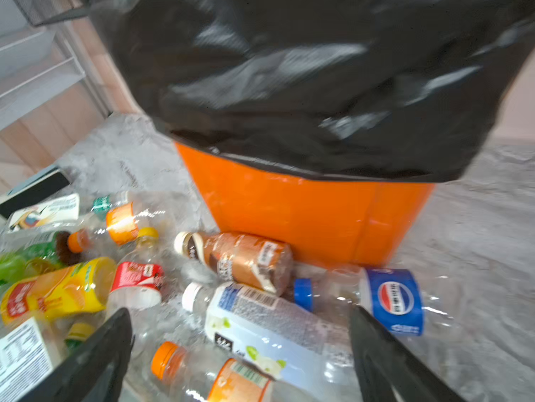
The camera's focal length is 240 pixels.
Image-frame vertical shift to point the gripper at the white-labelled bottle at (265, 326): down
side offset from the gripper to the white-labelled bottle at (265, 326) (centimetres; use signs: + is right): 2.7
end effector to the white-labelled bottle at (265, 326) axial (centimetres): 7.8
